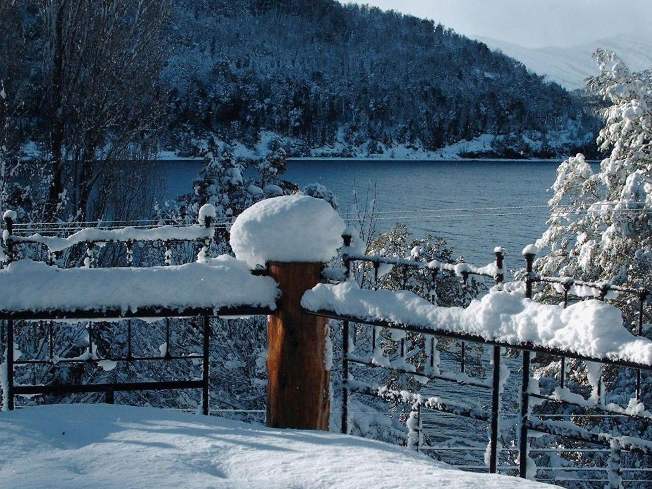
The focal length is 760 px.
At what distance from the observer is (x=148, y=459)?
8.49ft

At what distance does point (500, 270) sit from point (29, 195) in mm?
12796

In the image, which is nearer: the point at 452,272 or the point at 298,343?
the point at 298,343

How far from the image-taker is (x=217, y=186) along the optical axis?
18.4 meters

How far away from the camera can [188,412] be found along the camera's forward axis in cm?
330

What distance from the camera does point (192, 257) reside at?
16.6m

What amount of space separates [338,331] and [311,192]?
25.9 feet

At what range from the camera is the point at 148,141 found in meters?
18.6

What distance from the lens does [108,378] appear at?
12350mm

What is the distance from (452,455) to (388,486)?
47.0ft

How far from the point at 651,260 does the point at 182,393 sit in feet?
29.8

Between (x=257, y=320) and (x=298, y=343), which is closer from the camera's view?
(x=298, y=343)

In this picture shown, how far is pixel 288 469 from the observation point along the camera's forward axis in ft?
8.37

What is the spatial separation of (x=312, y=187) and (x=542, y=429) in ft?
43.3

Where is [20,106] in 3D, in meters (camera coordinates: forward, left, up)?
(16.98, 6.77, 3.06)

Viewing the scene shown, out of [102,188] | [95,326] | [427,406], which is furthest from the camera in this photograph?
[102,188]

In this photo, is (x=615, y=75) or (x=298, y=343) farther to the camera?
(x=615, y=75)

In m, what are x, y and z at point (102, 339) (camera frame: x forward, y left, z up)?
(11.60, 3.40, -1.45)

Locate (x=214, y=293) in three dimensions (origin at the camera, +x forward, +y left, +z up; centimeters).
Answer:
(345, 51, -22)

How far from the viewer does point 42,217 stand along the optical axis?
15111 mm

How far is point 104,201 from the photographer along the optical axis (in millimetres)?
17710

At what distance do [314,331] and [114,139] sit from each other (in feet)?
49.6

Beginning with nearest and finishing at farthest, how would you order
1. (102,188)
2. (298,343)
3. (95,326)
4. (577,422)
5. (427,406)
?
(298,343) < (427,406) < (95,326) < (577,422) < (102,188)
